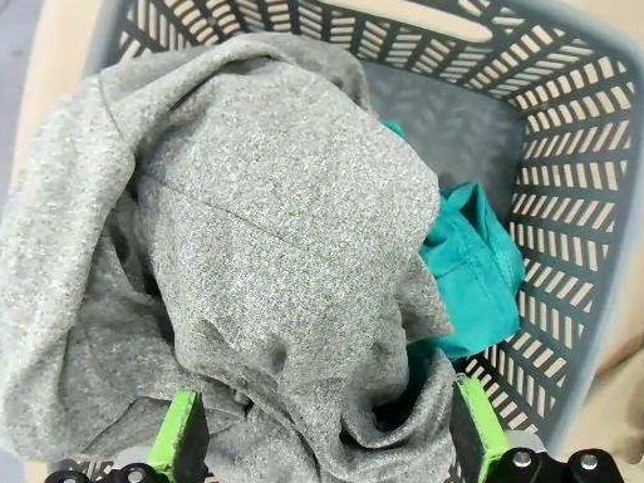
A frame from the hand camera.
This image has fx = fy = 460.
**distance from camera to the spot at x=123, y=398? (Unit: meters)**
Looks like 0.158 meters.

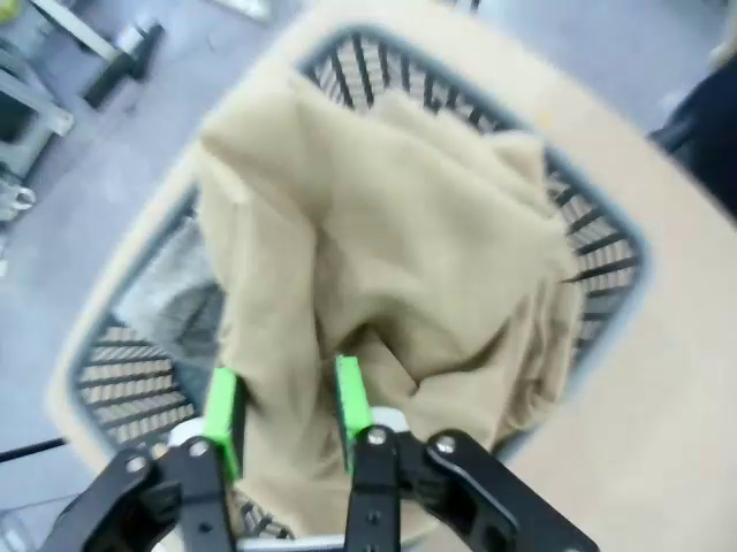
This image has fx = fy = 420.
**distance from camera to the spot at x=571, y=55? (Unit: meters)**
Looks like 1.182 meters.

